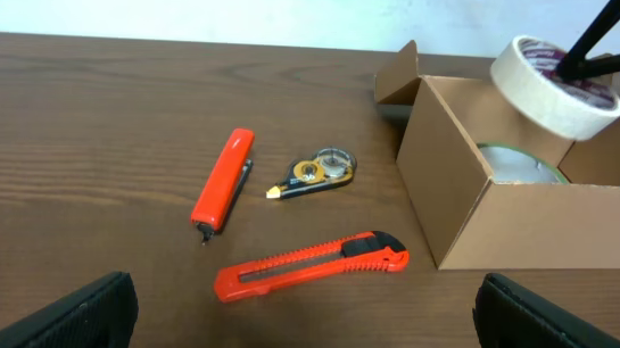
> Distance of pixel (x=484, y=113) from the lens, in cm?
35.5cm.
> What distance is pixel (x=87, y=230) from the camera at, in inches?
11.2in.
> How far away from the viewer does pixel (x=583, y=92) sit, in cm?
27.6cm.
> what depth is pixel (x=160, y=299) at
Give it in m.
0.250m.
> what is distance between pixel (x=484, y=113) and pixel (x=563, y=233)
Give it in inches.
5.3in.
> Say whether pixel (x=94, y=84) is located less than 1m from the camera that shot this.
Yes.
